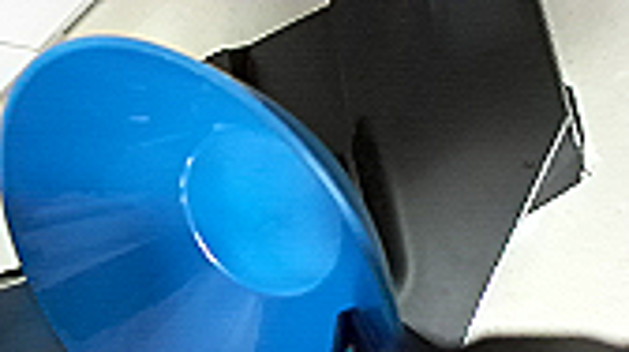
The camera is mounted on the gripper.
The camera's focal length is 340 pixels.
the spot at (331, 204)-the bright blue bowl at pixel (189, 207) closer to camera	spot at (331, 204)
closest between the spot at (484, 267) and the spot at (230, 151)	spot at (230, 151)
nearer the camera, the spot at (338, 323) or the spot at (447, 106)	spot at (338, 323)
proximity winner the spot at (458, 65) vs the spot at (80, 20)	spot at (458, 65)
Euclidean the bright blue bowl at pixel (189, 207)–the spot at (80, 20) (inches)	54.0
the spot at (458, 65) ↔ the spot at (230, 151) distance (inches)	12.7
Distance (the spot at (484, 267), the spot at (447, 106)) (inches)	7.3
